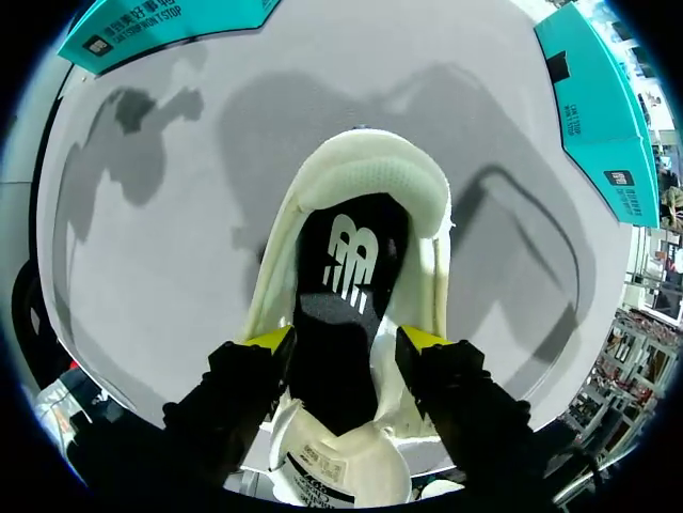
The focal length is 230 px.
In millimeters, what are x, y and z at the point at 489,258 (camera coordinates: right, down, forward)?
(139, 11, 189)

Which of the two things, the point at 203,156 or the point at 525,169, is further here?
the point at 525,169

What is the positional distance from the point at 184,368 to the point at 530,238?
41.9 cm

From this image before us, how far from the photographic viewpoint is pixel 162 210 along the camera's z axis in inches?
6.24

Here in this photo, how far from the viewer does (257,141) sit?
0.159 metres

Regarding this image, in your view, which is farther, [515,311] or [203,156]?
[515,311]

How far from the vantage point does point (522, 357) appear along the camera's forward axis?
21.8cm

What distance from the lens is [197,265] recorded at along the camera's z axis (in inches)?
6.64

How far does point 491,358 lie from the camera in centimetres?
21.0

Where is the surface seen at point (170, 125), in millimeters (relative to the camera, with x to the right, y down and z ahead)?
(-172, -118, 147)

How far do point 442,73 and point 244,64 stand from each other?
0.190m

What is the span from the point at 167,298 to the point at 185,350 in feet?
0.196

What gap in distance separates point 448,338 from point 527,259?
0.418ft

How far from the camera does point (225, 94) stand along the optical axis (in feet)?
0.489

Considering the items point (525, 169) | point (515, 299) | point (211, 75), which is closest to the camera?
point (211, 75)

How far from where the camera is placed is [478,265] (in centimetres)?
18.9

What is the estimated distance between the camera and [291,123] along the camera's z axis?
159mm
